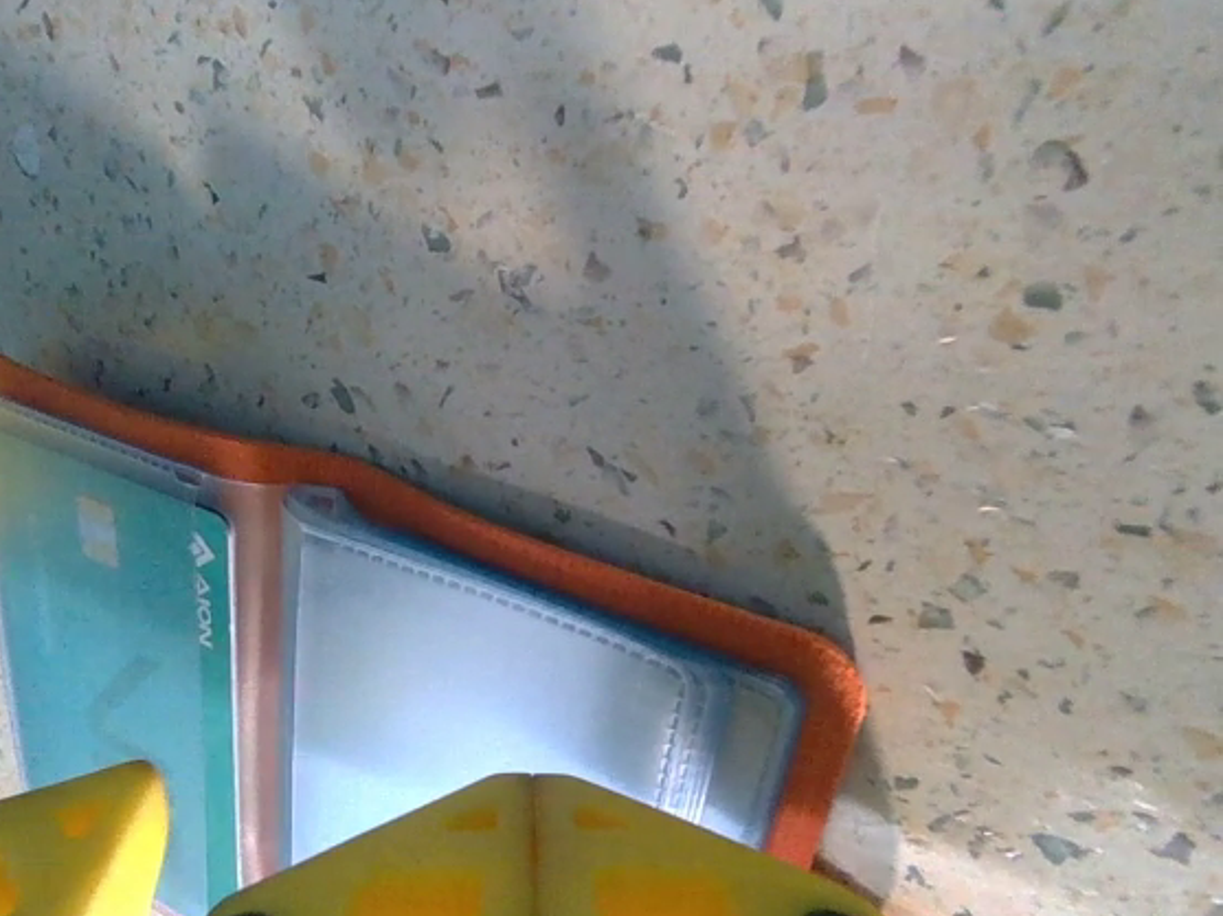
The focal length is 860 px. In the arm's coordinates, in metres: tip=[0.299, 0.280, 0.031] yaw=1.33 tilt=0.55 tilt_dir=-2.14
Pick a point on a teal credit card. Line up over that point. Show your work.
Teal credit card: at (108, 563)
Going straight down, the gripper lands at: (582, 769)
Offset right in the picture: about -0.080 m
Offset up in the picture: about 0.013 m
Picture right, in the arm's axes = (cos(yaw), sin(yaw)) = (cos(1.33), sin(1.33)) = (0.238, 0.971)
Picture up, in the arm's axes = (-sin(yaw), cos(yaw)) = (-0.971, 0.238)
Move = offset right * picture right + offset up * picture up = -0.080 * (0.238, 0.971) + 0.013 * (-0.971, 0.238) = (-0.032, -0.075) m
New position = tip + move = (0.299, 0.280) + (-0.032, -0.075) = (0.267, 0.205) m
Length of the move = sqrt((-0.032)^2 + (-0.075)^2) = 0.082 m
Lined up already (within 0.02 m)? 0.082 >= 0.02, so no
